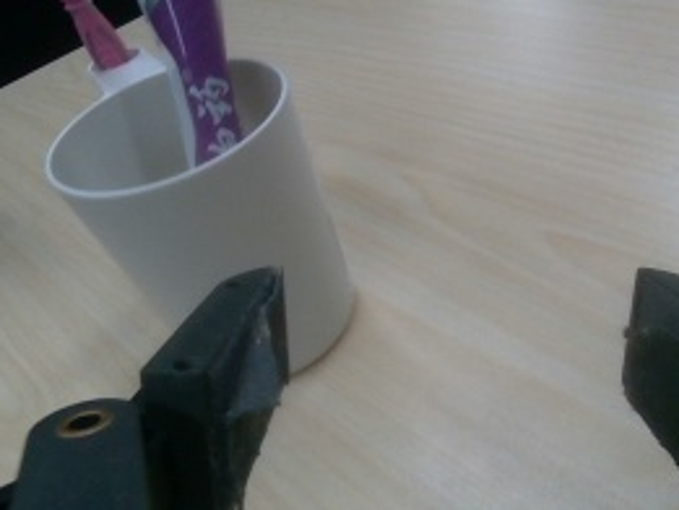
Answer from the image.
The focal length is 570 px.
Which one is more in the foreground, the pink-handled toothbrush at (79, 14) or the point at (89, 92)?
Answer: The pink-handled toothbrush at (79, 14) is nearer.
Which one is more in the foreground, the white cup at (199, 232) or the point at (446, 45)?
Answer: The white cup at (199, 232) is nearer.
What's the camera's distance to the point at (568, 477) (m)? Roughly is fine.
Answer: Roughly 0.16 m.
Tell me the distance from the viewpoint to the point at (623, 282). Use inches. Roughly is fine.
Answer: The depth is 8 in.
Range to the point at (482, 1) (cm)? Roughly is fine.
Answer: The depth is 42 cm.
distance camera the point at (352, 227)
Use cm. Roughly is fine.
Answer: The depth is 27 cm.
